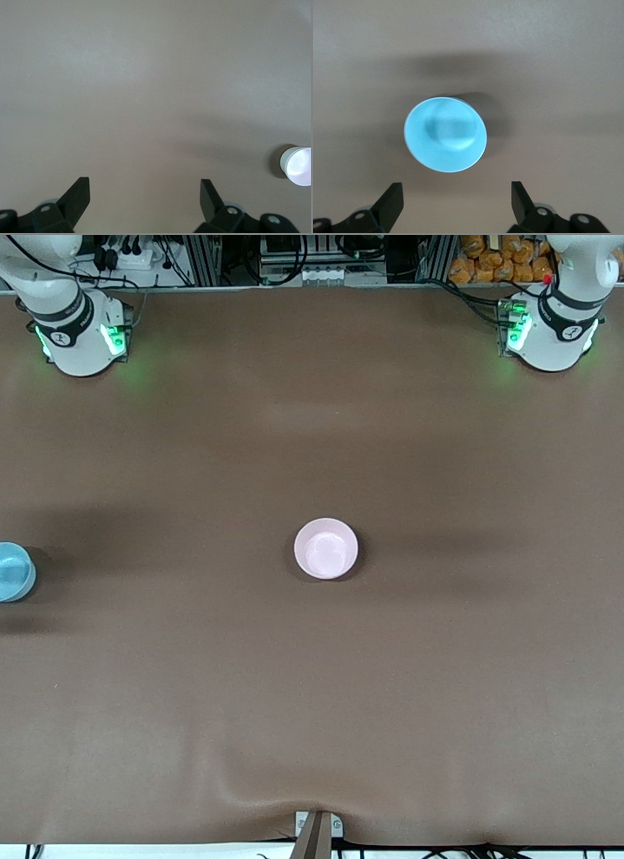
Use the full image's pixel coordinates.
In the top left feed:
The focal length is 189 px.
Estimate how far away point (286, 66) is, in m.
0.561
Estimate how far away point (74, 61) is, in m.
0.573
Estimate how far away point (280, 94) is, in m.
0.575
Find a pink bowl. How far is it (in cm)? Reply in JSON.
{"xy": [297, 166], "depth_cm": 58.2}
